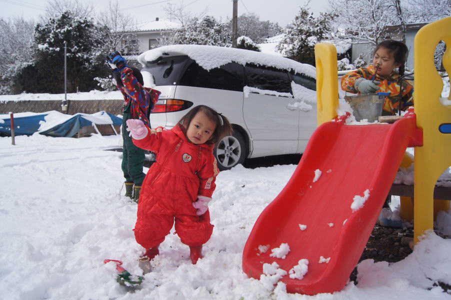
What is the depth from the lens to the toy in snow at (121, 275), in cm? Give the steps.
Opposite edges: (103, 260), (139, 286)
Physical size across the line of sight ~ 23.9 cm
Size in the image = sqrt((139 - 103)**2 + (286 - 260)**2) = 44 px
Focal length ~ 330 px
Distance = focal length * physical size / size in the image = 330 * 23.9 / 44 = 179.2 cm
